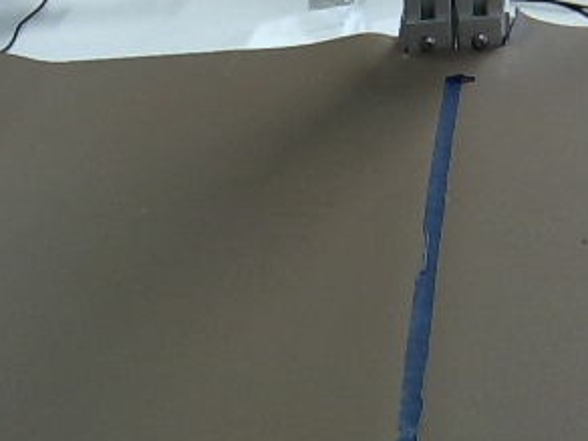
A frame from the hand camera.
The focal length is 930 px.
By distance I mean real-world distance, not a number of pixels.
dist pixel (139, 111) to pixel (462, 301): 29 centimeters.
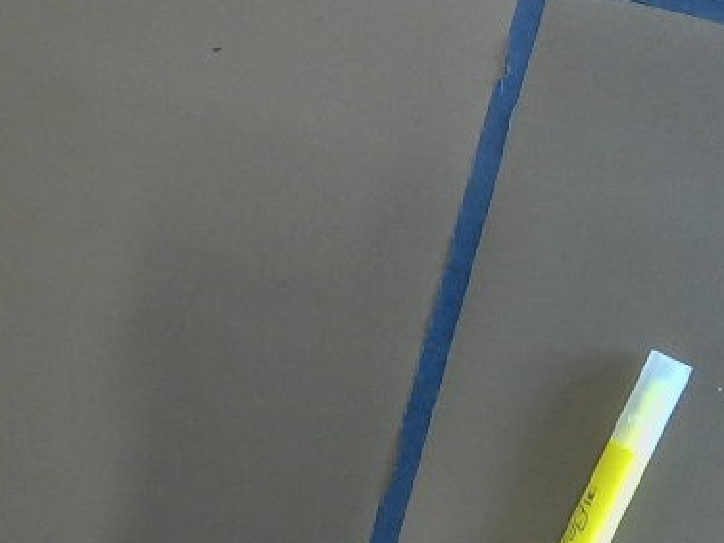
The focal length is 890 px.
dist pixel (254, 436) to pixel (540, 41): 18 centimeters.
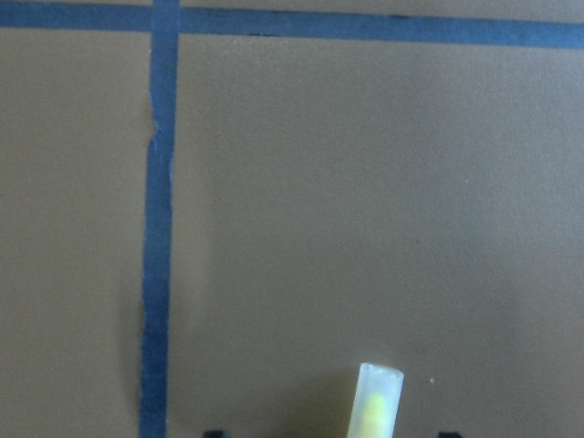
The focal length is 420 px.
dist pixel (337, 215) to pixel (302, 296): 3 centimeters.
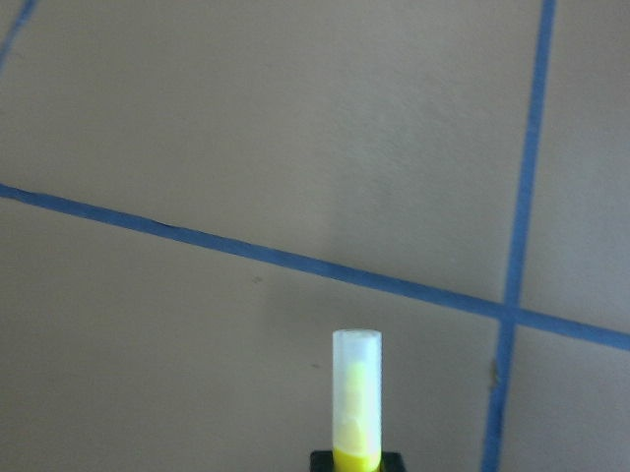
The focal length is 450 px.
dist pixel (124, 420) to pixel (394, 368): 18 centimeters.
